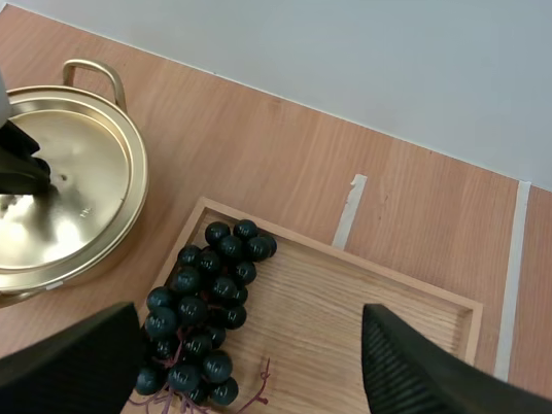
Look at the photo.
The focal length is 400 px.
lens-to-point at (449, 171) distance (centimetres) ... 40.4
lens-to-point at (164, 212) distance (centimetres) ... 37.5
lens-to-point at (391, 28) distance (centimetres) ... 31.1
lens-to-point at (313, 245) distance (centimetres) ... 34.1
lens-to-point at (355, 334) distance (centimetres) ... 32.6
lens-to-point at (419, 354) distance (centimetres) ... 8.0
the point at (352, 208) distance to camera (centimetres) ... 38.4
